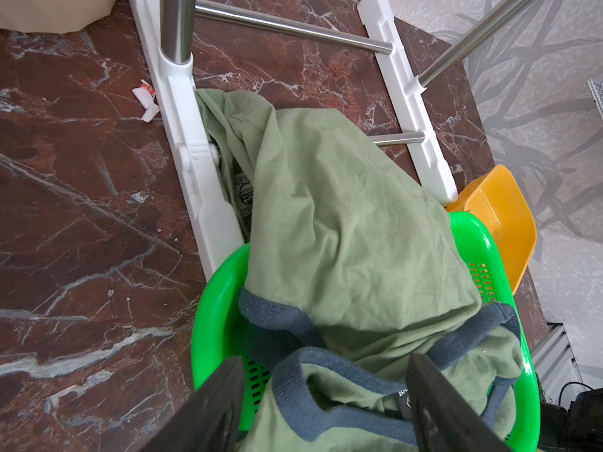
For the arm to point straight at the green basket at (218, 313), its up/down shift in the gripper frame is 27 millimeters down.
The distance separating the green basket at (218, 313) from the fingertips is 89 millimeters.
